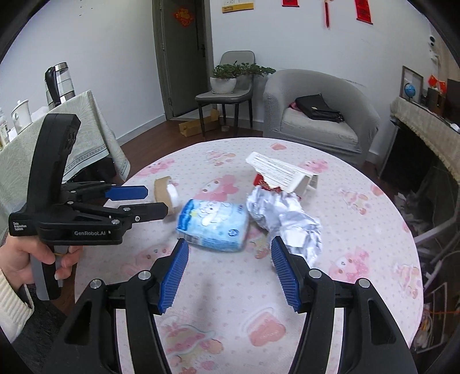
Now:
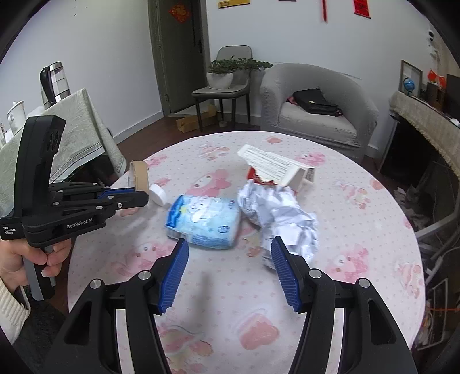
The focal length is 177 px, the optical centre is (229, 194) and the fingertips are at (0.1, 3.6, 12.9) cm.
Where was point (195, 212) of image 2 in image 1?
[205, 216]
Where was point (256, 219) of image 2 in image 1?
[264, 223]
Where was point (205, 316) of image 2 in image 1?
[216, 315]
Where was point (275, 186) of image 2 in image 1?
[282, 192]
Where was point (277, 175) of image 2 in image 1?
[284, 182]
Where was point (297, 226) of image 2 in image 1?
[303, 230]
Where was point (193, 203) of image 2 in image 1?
[203, 207]
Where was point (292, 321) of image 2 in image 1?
[297, 319]
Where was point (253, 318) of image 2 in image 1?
[261, 316]
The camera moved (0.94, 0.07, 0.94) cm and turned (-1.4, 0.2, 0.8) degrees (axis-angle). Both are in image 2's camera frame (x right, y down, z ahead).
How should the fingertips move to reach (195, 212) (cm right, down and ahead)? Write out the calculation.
In image 1: (205, 216)
Lens distortion: small
Without the rotation = (205, 216) rotated by (1.4, -0.2, -0.8) degrees = (205, 212)
Shift in x = 205 - 195 = 10 px
Pixels from centre = 205 - 229 = -24 px
Depth = (focal length * move right - pixels from centre * move ahead) / shift = (177 * 0.94 - (-24) * 0.94) / 10 = (166.38 - (-22.56)) / 10 = 188.94 / 10 = 18.9 cm
Right of the camera = (x - centre x) * depth / focal length = (195 - 229) * 18.9 / 177 = -3.6 cm
Down from the camera = (y - centre y) * depth / focal length = (212 - 194) * 18.9 / 177 = 1.9 cm
Offset = (right, down, depth) - fingertips = (-3.6, 1.9, 18.9) - (0.1, 3.6, 12.9) = (-3.7, -1.7, 6.0) cm
Is that point where the fingertips would close? no
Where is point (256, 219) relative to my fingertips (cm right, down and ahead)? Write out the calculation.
In image 1: (264, 223)
Lens distortion: small
Without the rotation = (264, 223) rotated by (1.4, -0.2, -0.8) degrees = (264, 218)
Shift in x = 264 - 256 = 8 px, too small to triangulate
Depth ≈ 17.2 cm
Right of the camera = (x - centre x) * depth / focal length = (256 - 229) * 17.2 / 177 = 2.6 cm
Down from the camera = (y - centre y) * depth / focal length = (219 - 194) * 17.2 / 177 = 2.4 cm
Offset = (right, down, depth) - fingertips = (2.6, 2.4, 17.2) - (0.1, 3.6, 12.9) = (2.5, -1.2, 4.3) cm
Is that point where the fingertips would close? no
